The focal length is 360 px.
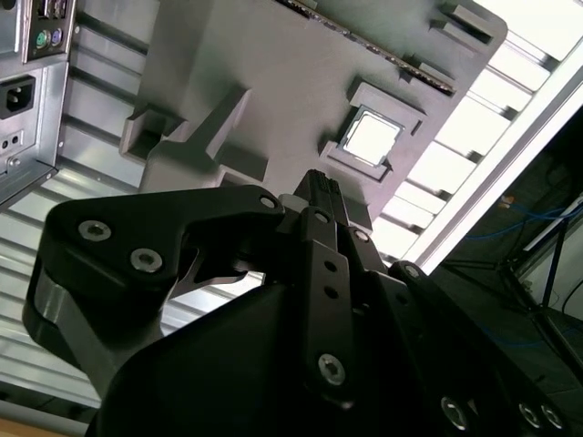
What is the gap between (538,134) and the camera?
28.0cm

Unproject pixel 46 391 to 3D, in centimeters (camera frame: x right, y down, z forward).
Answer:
(-33.9, 24.4, 49.4)

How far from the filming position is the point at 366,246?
12.4 cm

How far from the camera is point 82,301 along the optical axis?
7.2cm

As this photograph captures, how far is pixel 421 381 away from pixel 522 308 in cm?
127.7

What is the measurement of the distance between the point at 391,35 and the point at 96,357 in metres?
0.252

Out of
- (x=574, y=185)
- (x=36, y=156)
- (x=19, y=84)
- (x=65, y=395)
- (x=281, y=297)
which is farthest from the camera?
(x=574, y=185)

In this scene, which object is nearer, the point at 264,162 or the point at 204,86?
the point at 204,86

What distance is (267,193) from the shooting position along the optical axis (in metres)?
0.123

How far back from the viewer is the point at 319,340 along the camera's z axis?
69mm

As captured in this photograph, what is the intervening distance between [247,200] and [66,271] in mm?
54

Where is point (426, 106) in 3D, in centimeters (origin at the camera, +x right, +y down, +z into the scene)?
(10.0, -8.1, 26.5)

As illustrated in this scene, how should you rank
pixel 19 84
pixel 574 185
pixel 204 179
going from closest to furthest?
pixel 204 179
pixel 19 84
pixel 574 185

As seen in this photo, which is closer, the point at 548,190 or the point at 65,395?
the point at 65,395

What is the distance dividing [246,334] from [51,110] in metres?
0.289

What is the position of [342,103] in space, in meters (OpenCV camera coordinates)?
(0.039, -0.084, 0.267)

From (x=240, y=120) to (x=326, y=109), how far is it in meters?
0.066

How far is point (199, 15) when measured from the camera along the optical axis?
0.241 meters

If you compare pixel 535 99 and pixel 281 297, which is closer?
pixel 281 297

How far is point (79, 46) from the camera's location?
0.854 feet

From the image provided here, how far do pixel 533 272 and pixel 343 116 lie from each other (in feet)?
4.228

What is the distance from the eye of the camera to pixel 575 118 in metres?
1.089

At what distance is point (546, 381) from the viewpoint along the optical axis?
178.2 cm
